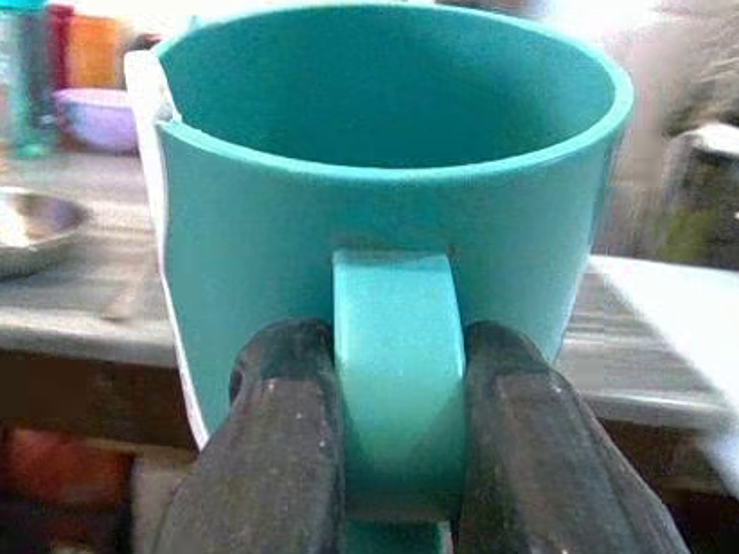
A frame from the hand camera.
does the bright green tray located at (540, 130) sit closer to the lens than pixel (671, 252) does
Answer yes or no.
not in this picture
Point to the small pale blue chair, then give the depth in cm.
not in view
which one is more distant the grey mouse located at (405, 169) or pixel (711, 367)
can't see any grey mouse
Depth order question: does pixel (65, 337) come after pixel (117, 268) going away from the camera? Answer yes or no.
no
